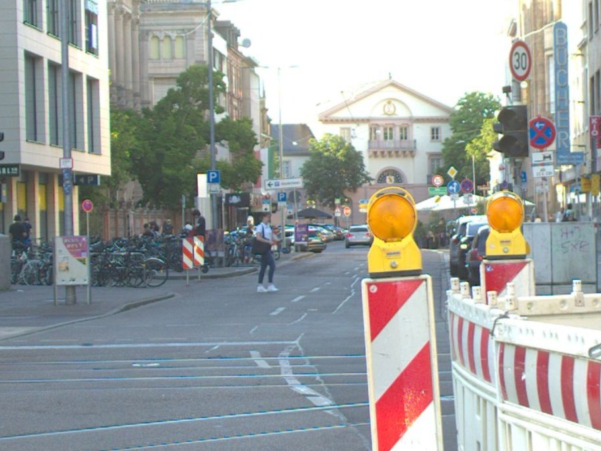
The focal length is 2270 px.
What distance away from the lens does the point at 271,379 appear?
20201 mm

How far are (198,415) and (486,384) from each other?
6187 mm

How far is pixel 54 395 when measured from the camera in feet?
62.1

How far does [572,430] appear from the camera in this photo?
28.1 ft

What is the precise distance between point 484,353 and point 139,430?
5447 mm

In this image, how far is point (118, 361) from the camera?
23.4 m

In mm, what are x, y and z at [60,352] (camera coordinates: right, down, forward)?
(-2664, 1403, 25210)

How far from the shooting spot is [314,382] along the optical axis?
1975 cm

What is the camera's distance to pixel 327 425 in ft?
52.0

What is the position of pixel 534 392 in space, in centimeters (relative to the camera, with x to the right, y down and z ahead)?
(96, 68, 930)

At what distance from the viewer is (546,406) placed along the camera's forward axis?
900cm

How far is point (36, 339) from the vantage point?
27.5m

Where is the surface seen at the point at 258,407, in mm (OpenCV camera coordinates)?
(-322, 1404, 17595)

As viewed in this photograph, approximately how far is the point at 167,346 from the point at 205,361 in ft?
9.80

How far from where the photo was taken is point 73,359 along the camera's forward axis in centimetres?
2371
